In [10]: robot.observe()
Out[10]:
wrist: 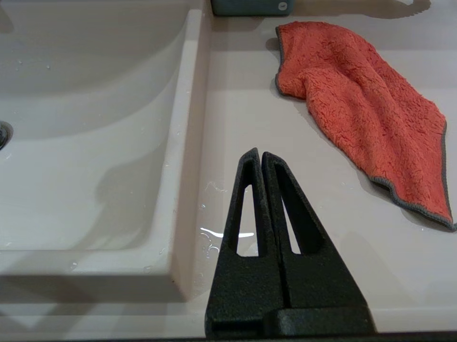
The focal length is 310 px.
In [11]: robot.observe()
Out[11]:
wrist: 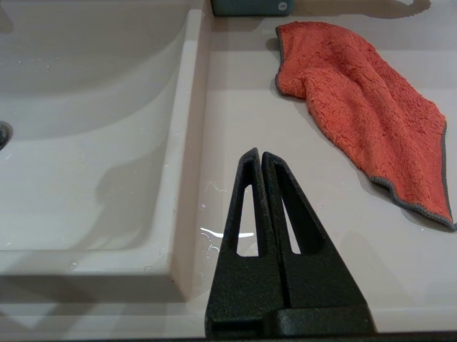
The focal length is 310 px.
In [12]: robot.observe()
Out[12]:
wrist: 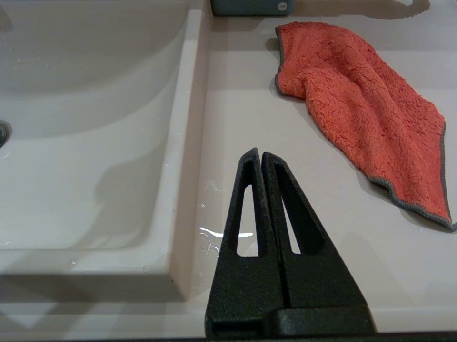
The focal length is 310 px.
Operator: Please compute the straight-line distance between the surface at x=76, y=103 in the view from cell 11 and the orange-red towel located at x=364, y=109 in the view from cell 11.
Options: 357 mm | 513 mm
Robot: 357 mm
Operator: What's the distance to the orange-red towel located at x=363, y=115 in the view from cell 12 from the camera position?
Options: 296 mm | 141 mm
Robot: 296 mm
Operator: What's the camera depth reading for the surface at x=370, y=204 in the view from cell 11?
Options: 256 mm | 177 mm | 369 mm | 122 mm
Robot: 256 mm
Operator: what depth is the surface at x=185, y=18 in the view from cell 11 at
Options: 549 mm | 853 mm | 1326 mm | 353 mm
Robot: 353 mm
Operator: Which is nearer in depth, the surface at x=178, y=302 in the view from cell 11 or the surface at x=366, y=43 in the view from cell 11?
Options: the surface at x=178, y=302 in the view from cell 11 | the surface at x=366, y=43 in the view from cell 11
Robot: the surface at x=178, y=302 in the view from cell 11
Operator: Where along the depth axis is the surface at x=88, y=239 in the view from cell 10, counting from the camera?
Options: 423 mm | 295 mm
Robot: 295 mm
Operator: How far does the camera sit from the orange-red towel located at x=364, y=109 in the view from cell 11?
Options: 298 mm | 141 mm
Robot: 298 mm
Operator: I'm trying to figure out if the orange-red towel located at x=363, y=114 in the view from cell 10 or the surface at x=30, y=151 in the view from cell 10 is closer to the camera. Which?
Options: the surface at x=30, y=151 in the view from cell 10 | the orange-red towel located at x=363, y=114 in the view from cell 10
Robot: the orange-red towel located at x=363, y=114 in the view from cell 10
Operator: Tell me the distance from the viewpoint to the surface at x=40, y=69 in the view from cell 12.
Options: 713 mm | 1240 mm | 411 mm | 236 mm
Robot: 411 mm
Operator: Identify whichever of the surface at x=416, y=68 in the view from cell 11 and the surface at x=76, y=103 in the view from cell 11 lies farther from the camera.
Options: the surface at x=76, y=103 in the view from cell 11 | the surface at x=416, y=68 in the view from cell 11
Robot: the surface at x=76, y=103 in the view from cell 11
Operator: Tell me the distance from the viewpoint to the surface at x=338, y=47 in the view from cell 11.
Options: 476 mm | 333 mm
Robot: 333 mm
